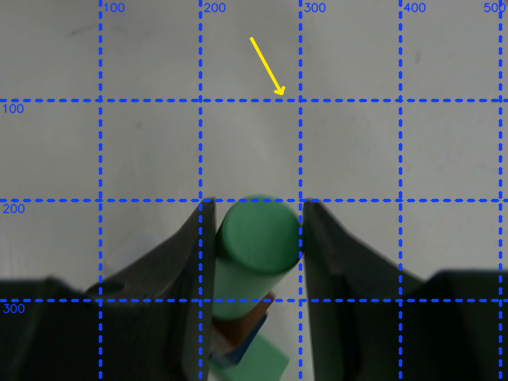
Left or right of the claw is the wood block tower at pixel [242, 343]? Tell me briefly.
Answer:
Going by the photo, left.
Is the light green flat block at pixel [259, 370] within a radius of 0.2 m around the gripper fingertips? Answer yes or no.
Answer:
yes
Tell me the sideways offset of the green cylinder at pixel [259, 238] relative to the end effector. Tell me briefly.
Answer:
Just about 0.001 m left.
